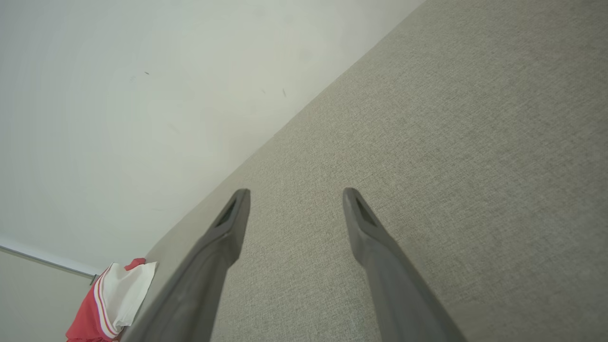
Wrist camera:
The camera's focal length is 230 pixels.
### Guess how far pixel (80, 35) is from the lens.
(A) 43cm (B) 91cm
A

### Can you tell if pixel (547, 164) is more than 30cm away from the camera?
(A) Yes (B) No
B

### Depth check: which is nearer the camera, pixel (210, 303) or pixel (266, 90)?
(A) pixel (210, 303) (B) pixel (266, 90)
A

### Of the two, pixel (393, 201) and pixel (280, 178), which is closest to the camera?
(A) pixel (280, 178) (B) pixel (393, 201)
B

### What distance is there between pixel (280, 178) and pixel (547, 164)?
(A) 24cm (B) 15cm
A

### What distance is pixel (455, 222) from the camera at?
(A) 14cm (B) 30cm
A

